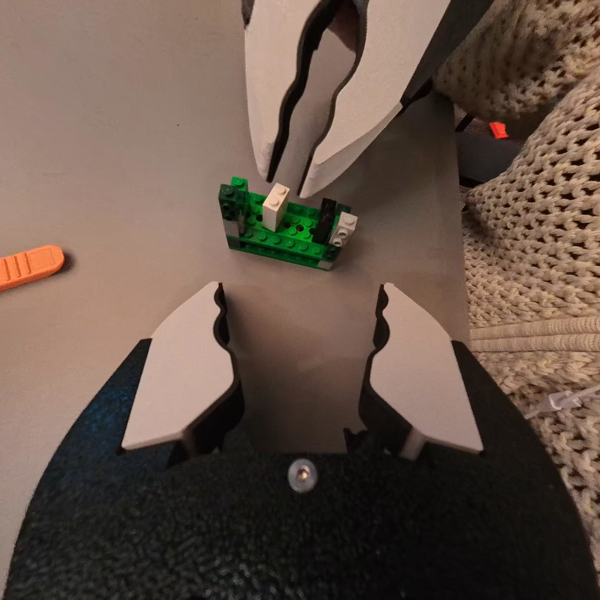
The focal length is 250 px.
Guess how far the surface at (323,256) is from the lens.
14.4 cm

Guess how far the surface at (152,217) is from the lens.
15.5 cm

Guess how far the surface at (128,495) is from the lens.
5.0 cm

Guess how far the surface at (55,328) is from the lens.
13.0 cm

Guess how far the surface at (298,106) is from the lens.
19.9 cm

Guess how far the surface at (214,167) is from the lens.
17.2 cm

